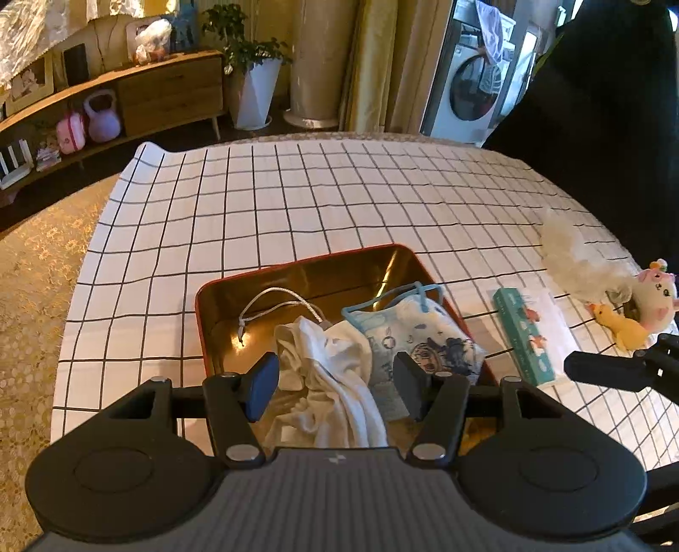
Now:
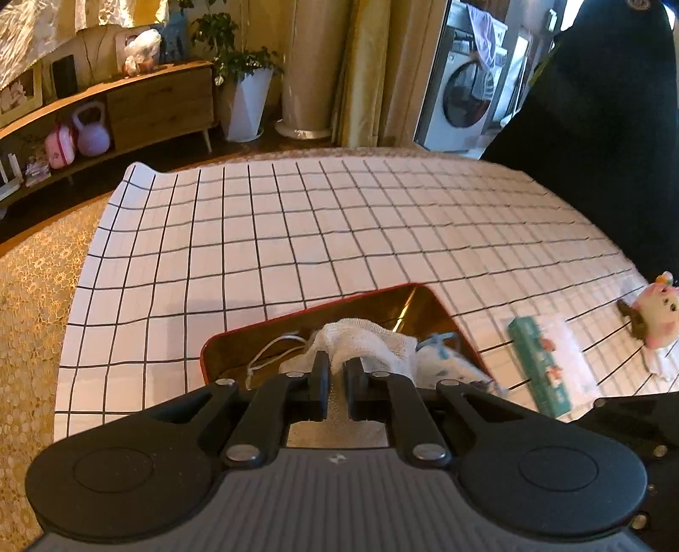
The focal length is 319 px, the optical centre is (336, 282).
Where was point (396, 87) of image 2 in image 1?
[403, 78]
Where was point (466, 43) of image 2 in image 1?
[473, 37]
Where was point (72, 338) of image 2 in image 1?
[80, 296]
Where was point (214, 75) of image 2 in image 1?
[224, 64]
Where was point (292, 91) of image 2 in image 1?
[300, 80]
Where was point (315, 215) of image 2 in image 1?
[312, 190]
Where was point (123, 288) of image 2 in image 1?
[130, 252]
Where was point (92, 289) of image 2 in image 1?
[101, 253]
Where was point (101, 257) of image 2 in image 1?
[111, 225]
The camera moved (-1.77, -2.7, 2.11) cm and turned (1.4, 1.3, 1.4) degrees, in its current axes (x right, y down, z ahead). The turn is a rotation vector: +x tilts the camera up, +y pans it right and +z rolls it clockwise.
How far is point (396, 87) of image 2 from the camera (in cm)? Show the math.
Match in image 1: (403, 78)
Lens distortion: too large to triangulate
Estimated depth: about 134.0 cm
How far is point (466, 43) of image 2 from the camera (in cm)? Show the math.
Match in image 1: (473, 37)
Lens distortion: too large to triangulate
Estimated depth: about 127.2 cm
